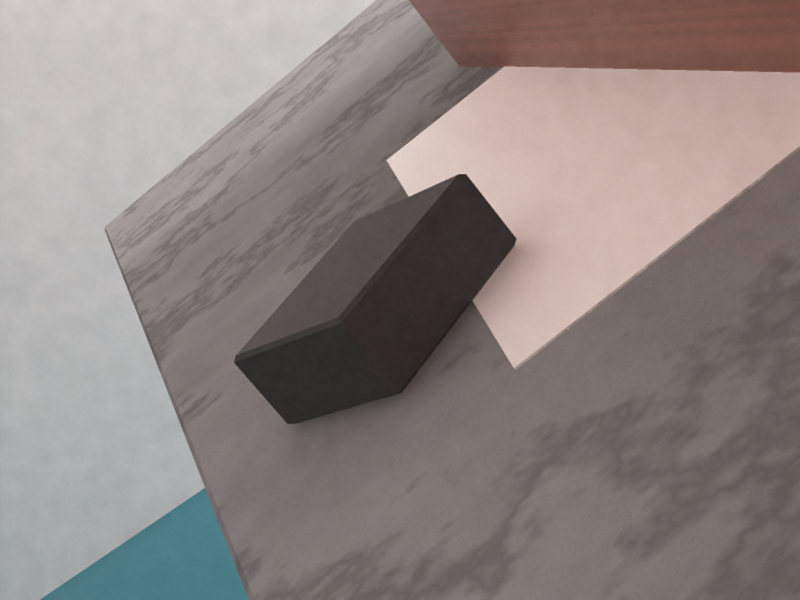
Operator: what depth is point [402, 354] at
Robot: 14.3 inches
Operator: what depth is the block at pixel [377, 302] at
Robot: 14.2 inches
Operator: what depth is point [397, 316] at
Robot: 14.3 inches
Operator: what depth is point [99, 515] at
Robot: 148.8 inches
